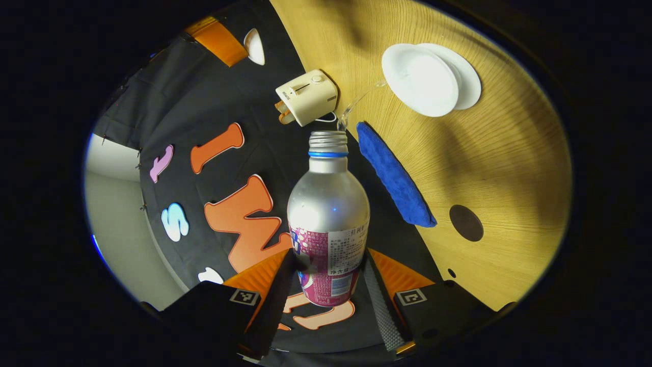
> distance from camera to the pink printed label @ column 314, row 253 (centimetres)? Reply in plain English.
In this image, the depth of the pink printed label @ column 314, row 253 is roughly 9.5 cm.
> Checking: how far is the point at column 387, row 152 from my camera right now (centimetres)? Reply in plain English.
The camera is separated from the point at column 387, row 152 by 37.4 cm.
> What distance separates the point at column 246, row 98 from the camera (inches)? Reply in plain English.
The z-distance from the camera to the point at column 246, row 98 is 19.1 in.
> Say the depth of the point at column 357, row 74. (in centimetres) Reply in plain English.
Relative to the camera, the point at column 357, row 74 sits at a depth of 25.5 cm.
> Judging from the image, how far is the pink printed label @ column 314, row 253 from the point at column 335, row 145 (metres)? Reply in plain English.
As the crow flies, the pink printed label @ column 314, row 253 to the point at column 335, row 145 is 0.076 m.
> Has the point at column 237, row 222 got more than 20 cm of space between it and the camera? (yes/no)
yes
